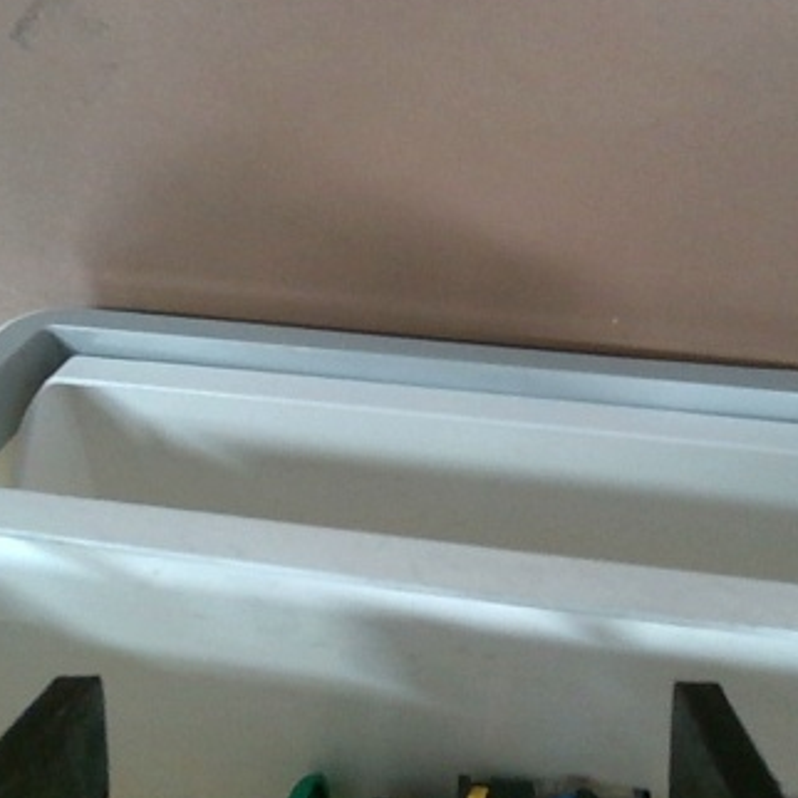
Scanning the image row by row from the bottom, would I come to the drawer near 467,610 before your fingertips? No.
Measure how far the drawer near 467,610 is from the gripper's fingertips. 25 mm.
